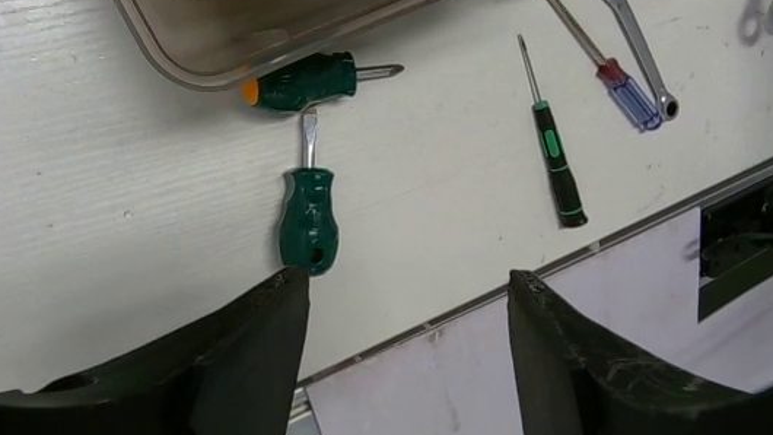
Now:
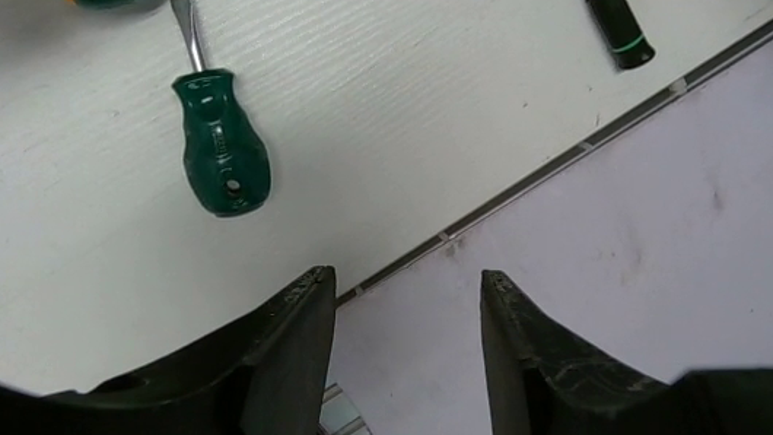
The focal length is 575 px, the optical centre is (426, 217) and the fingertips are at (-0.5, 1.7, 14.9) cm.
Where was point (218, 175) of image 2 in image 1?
[307, 243]
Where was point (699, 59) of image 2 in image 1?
[609, 230]
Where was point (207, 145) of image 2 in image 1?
[305, 219]
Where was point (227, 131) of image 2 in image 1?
[321, 213]
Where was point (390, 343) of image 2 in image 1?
[370, 407]
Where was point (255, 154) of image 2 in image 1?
[334, 234]
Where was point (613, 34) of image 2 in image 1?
[563, 202]
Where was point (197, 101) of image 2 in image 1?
[311, 188]
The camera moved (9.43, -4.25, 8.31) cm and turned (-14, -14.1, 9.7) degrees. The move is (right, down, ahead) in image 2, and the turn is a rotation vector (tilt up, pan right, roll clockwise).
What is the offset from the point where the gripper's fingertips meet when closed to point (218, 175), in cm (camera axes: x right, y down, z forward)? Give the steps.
Same point in image 1: (307, 243)
Lens distortion: small
With the camera's turn undone = (307, 243) rotated by (14, 14.1, -9.7) degrees = (444, 110)
Parallax in x = 444 - 218 = 226 px
Pixels from centre = 444 - 426 = 18 px
Depth = (focal length × move right - pixels from centre × move ahead) / parallax = (575 × 9.43 - 18 × 8.31) / 226 = (5422.25 - 149.58) / 226 = 5272.67 / 226 = 23.3 cm
Right of the camera = (x - centre x) × depth / focal length = (218 - 426) × 23.3 / 575 = -8.4 cm
Down from the camera = (y - centre y) × depth / focal length = (175 - 217) × 23.3 / 575 = -1.7 cm
From the fingertips = (right, down, depth) - fingertips = (-8.4, -1.7, 23.3) - (-0.5, 1.7, 14.9) = (-7.9, -3.4, 8.4) cm
Between the fingers? no
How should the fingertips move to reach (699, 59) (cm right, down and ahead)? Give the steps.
Same point in image 1: (609, 230)
Lens distortion: small
With the camera's turn undone = (609, 230) rotated by (14, 14.1, -9.7) degrees = (778, 30)
Parallax in x = 778 - 699 = 79 px
Pixels from centre = 778 - 426 = 352 px
Depth = (focal length × move right - pixels from centre × move ahead) / parallax = (575 × 9.43 - 352 × 8.31) / 79 = (5422.25 - 2925.12) / 79 = 2497.13 / 79 = 31.6 cm
Right of the camera ≈ 15.1 cm
Down from the camera ≈ -8.7 cm
From the fingertips = (right, down, depth) - fingertips = (15.1, -8.7, 31.6) - (-0.5, 1.7, 14.9) = (15.6, -10.4, 16.7) cm
Between the fingers? no
